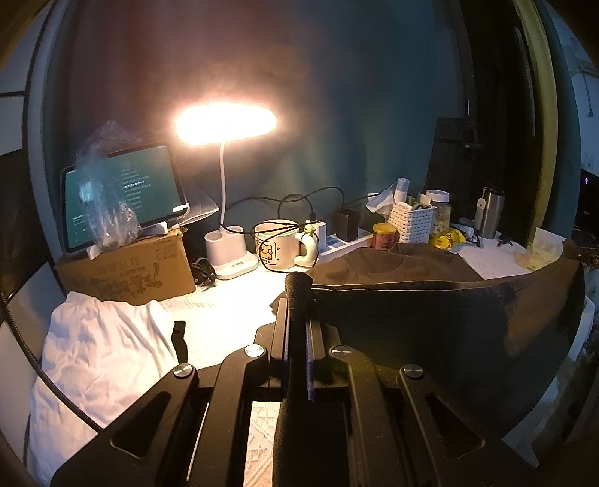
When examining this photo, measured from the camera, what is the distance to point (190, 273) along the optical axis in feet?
1.288

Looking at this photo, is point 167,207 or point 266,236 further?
point 266,236

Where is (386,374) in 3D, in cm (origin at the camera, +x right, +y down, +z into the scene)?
(3.1, 4.4, 6.8)

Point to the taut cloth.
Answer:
[431, 322]

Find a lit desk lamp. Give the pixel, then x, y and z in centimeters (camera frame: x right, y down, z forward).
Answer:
(227, 124), at (-10.4, -18.5, 29.8)

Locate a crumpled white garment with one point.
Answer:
[101,356]

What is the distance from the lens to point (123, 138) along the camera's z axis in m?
0.327

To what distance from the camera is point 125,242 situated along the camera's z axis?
294mm

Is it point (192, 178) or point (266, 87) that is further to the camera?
point (192, 178)

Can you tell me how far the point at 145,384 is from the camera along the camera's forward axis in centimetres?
20.3

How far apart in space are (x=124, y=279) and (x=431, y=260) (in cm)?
60.4

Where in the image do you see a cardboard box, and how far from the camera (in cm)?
[127,270], 31.1 cm

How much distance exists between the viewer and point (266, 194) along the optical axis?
50.2 centimetres

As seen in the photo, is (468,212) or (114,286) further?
(468,212)

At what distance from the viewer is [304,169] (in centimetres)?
46.9

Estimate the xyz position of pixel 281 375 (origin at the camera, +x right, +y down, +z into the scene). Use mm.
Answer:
(-5, 43, 71)

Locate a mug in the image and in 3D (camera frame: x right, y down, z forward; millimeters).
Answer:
(277, 247), at (-39, -2, 463)

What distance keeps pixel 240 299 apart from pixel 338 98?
42.7 centimetres

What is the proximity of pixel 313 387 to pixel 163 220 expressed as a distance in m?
0.370

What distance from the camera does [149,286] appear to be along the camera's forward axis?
1.138 feet

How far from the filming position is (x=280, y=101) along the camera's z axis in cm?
37.1

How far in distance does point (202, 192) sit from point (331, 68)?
0.350m
